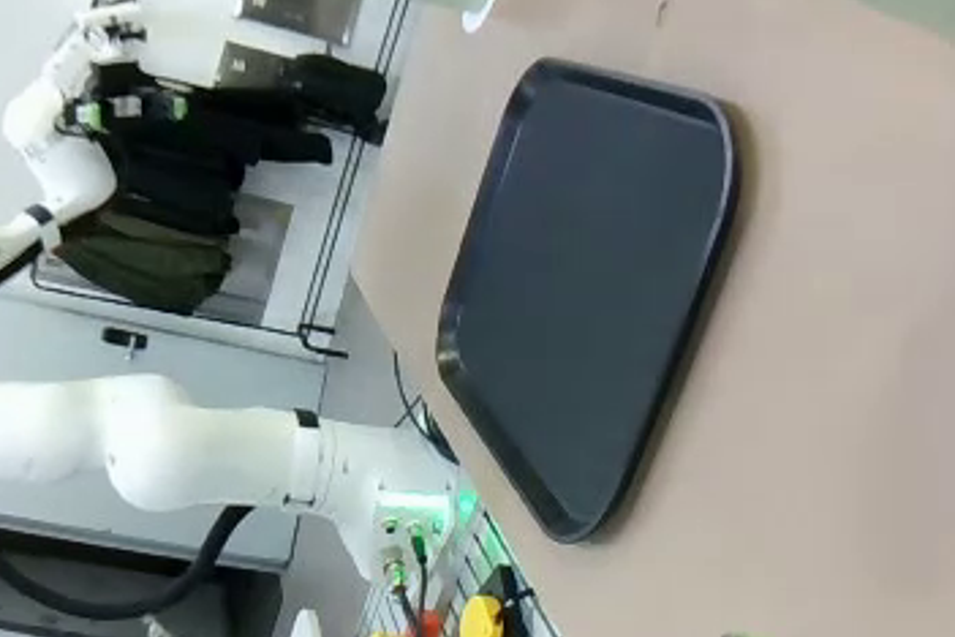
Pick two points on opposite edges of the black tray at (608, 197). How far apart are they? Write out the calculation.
True size ≈ 26.5 cm
Edge pixels: (517, 487), (646, 82)
Size in the image = √((646 − 517)² + (487 − 82)²) = 425 px
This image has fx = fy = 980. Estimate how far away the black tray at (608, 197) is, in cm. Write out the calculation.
Distance = focal length × true size ÷ size in the image = 980 × 26.5 ÷ 425 = 61.1 cm
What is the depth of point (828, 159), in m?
0.412
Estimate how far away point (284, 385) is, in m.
4.657
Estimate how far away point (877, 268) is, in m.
0.373
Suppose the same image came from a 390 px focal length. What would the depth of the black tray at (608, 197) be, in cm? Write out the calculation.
Distance = focal length × true size ÷ size in the image = 390 × 26.5 ÷ 425 = 24.3 cm
